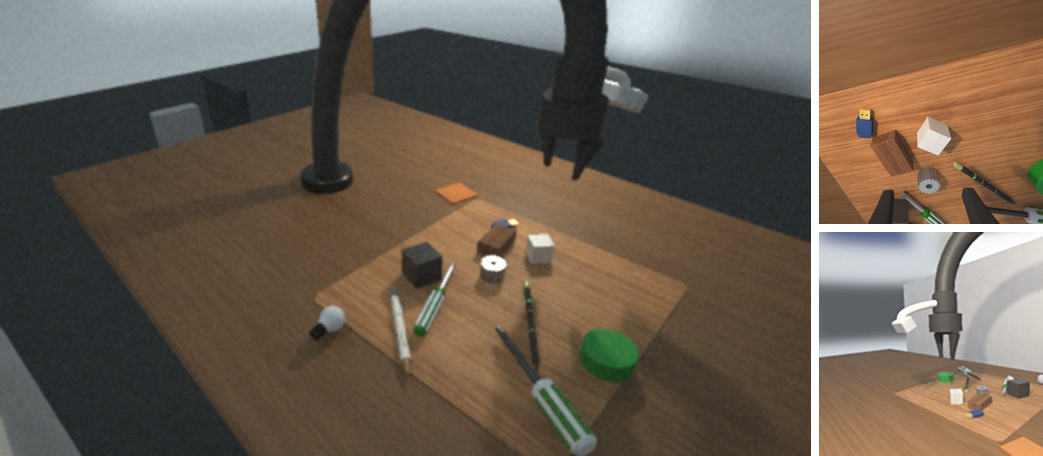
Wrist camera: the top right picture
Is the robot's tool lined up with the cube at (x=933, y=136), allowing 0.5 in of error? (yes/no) No
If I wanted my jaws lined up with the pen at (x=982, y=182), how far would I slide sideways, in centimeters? Right by 9.5 cm
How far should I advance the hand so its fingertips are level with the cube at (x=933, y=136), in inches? 3.3 in
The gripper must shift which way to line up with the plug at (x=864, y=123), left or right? Left
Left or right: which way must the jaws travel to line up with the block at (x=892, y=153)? Left
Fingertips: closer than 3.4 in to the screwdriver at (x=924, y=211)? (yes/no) No
